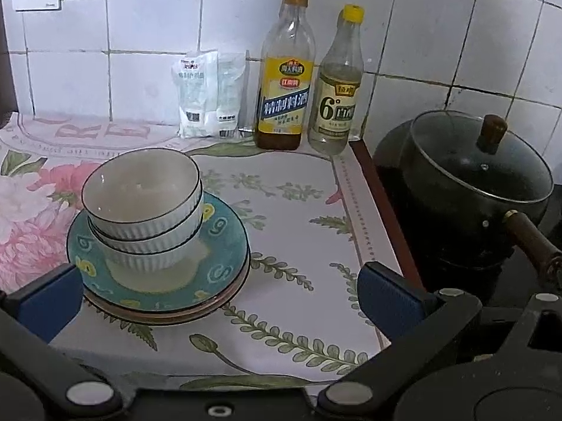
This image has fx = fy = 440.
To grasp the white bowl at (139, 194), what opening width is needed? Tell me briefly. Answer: Best guess: 0.116 m.
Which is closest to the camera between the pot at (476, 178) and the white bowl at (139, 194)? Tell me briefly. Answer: the white bowl
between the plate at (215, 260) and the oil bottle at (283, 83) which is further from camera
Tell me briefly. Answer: The oil bottle.
